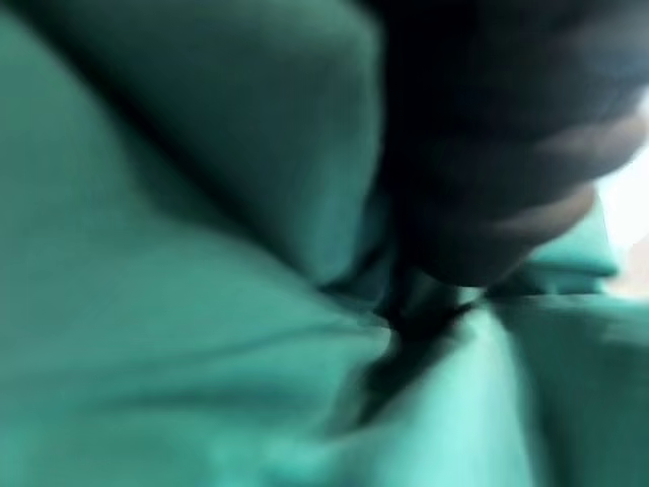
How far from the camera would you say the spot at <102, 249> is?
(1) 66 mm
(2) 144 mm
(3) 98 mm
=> 1
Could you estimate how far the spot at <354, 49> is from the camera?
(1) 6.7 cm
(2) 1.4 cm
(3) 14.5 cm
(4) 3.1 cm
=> 1
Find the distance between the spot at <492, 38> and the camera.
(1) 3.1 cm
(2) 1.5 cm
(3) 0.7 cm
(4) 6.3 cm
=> 4
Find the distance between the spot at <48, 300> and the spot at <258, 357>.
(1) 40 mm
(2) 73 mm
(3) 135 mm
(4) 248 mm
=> 1
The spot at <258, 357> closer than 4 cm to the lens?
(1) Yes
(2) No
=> 2
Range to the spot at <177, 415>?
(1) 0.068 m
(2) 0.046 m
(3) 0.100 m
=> 1
